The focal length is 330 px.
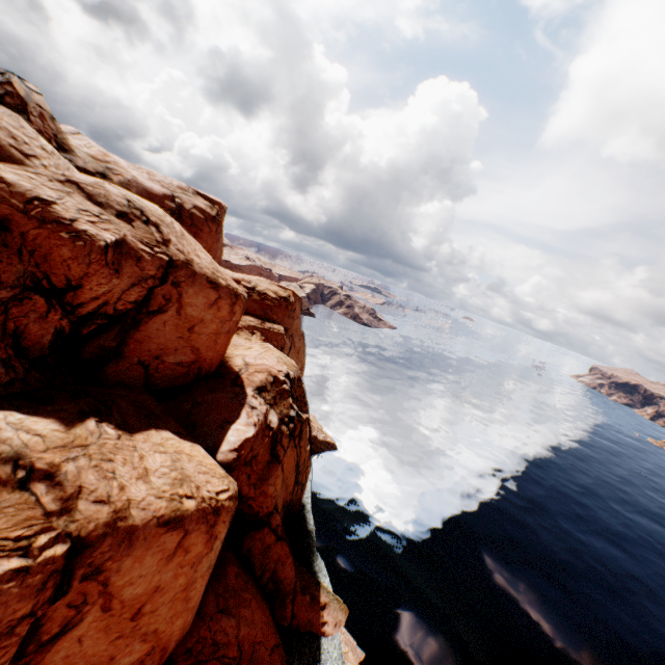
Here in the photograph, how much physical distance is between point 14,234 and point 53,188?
11.9ft

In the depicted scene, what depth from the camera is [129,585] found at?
44.7ft

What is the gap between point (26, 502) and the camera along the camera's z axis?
11.4 m

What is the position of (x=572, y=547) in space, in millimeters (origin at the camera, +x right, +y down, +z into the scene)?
(32729, 29321, 45438)

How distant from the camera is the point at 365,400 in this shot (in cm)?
6981

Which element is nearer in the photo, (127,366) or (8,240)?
(8,240)

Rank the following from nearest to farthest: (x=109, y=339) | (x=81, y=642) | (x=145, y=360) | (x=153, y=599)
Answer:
(x=81, y=642)
(x=153, y=599)
(x=109, y=339)
(x=145, y=360)

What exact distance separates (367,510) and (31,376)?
3564 cm

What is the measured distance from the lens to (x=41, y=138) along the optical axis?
19.0 meters

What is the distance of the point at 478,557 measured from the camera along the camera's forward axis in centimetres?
3816

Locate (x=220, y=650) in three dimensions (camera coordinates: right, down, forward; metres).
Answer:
(-6.09, 17.36, 18.12)

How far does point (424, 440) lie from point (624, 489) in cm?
4624

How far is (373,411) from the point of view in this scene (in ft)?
216

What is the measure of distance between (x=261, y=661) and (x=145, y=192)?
107 ft

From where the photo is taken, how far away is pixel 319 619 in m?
25.4

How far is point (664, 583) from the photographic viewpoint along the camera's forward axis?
44.5m

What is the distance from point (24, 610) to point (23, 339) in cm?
1121

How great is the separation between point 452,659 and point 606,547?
121 feet

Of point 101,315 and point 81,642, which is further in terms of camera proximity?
point 101,315

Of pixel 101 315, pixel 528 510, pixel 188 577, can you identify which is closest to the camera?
pixel 188 577

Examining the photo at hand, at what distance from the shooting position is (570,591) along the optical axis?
124 feet

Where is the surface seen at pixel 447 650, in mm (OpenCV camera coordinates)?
(9437, 26175, 27328)

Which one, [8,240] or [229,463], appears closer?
[8,240]
